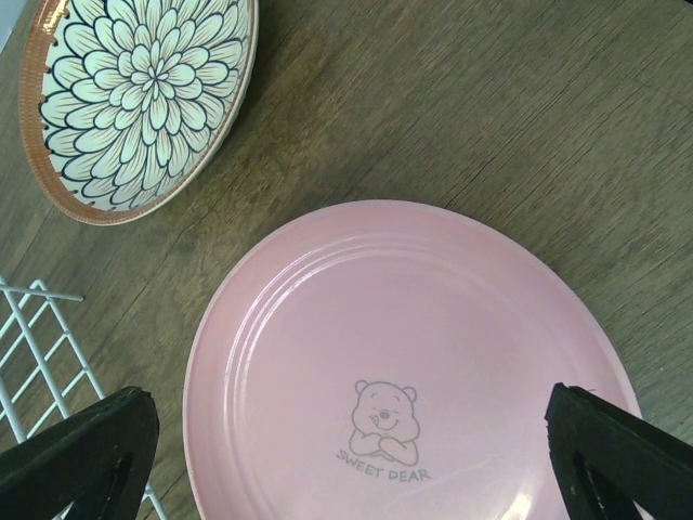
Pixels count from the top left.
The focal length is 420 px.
hand lateral shift for the floral plate at x=133, y=89: Left 6.0 in
the pink plate at x=381, y=352 side relative to gripper (left/right): Right
Gripper-view vertical move to the floral plate at x=133, y=89: Up
